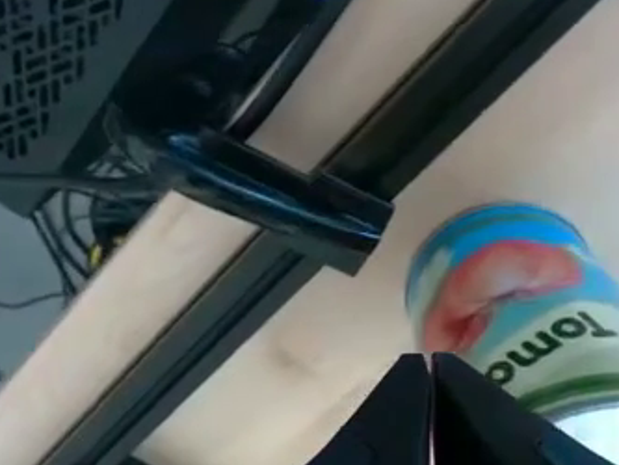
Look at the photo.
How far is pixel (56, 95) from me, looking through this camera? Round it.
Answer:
47cm
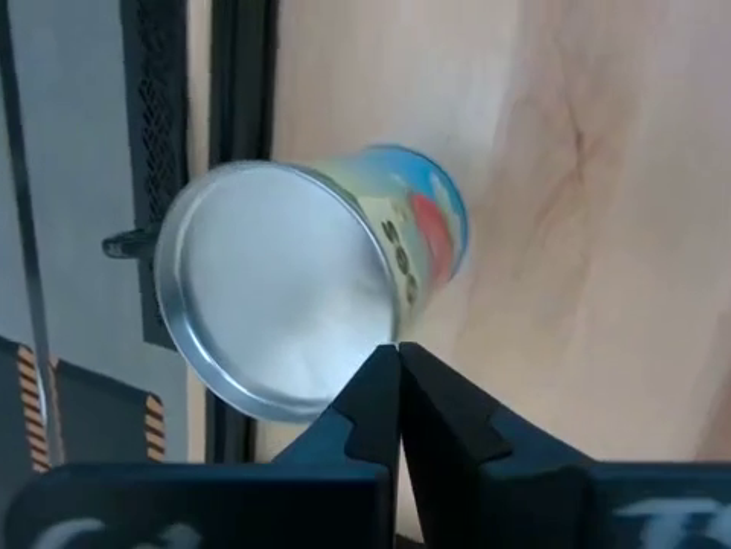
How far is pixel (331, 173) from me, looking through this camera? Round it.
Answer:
12cm
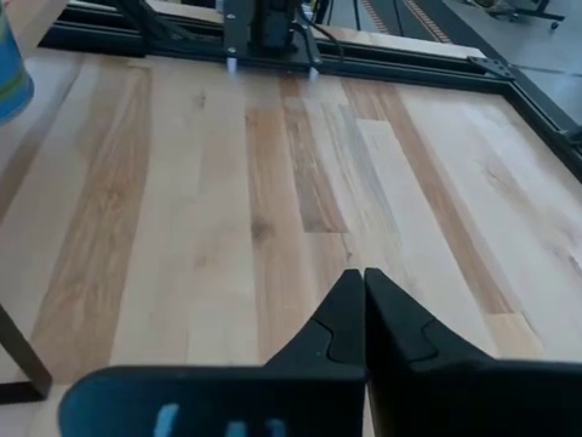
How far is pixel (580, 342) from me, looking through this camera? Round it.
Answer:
29cm
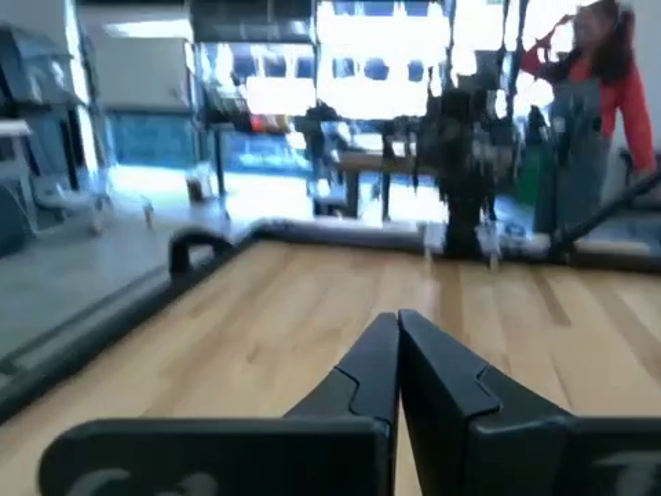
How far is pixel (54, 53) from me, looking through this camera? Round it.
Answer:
391cm
